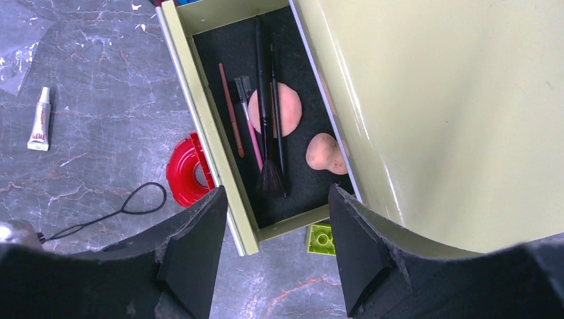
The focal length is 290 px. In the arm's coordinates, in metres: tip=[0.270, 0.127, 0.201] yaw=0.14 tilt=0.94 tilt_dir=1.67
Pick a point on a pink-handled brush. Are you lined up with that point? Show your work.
Pink-handled brush: pixel (241, 81)
Spot straight below the gripper: (270, 183)
Error right in the picture ≈ -0.031 m
Error up in the picture ≈ 0.111 m
Picture right, in the arm's axes = (cos(yaw), sin(yaw)) = (cos(0.14), sin(0.14)) = (0.990, 0.140)
Picture up, in the arm's axes = (-sin(yaw), cos(yaw)) = (-0.140, 0.990)
Move = error right × picture right + error up × picture up = -0.031 × (0.990, 0.140) + 0.111 × (-0.140, 0.990) = (-0.046, 0.106) m
New position = tip + move = (0.270, 0.127) + (-0.046, 0.106) = (0.224, 0.233) m
Distance to move = √((-0.046)² + 0.106²) = 0.116 m
Lined up (within 0.02 m)? 0.116 ≥ 0.02, so no
